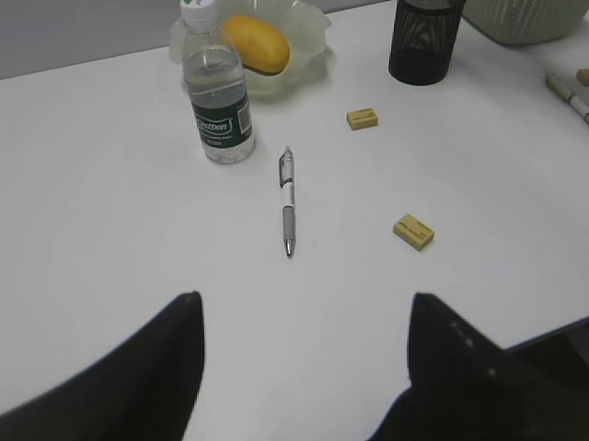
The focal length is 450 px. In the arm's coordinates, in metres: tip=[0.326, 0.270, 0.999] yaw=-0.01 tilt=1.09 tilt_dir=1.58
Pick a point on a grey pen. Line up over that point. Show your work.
Grey pen: pixel (287, 199)
Spot straight below the gripper: below the picture
Error right in the picture ≈ -0.018 m
Error up in the picture ≈ 0.250 m
Picture right, in the arm's axes = (cos(yaw), sin(yaw)) = (cos(-0.01), sin(-0.01)) = (1.000, -0.010)
Picture up, in the arm's axes = (-sin(yaw), cos(yaw)) = (0.010, 1.000)
Move = error right × picture right + error up × picture up = -0.018 × (1.000, -0.010) + 0.250 × (0.010, 1.000) = (-0.015, 0.250) m
New position = tip + move = (0.326, 0.270) + (-0.015, 0.250) = (0.311, 0.520) m
Distance to move = √((-0.015)² + 0.250²) = 0.250 m
Lined up already (within 0.02 m)? 0.250 ≥ 0.02, so no
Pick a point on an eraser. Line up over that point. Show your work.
Eraser: pixel (413, 231)
Spot straight below the gripper: below the picture
Error right in the picture ≈ 0.101 m
Error up in the picture ≈ 0.206 m
Picture right, in the arm's axes = (cos(yaw), sin(yaw)) = (cos(-0.01), sin(-0.01)) = (1.000, -0.010)
Picture up, in the arm's axes = (-sin(yaw), cos(yaw)) = (0.010, 1.000)
Move = error right × picture right + error up × picture up = 0.101 × (1.000, -0.010) + 0.206 × (0.010, 1.000) = (0.103, 0.205) m
New position = tip + move = (0.326, 0.270) + (0.103, 0.205) = (0.429, 0.475) m
Distance to move = √(0.103² + 0.205²) = 0.229 m
Lined up already (within 0.02 m)? 0.229 ≥ 0.02, so no
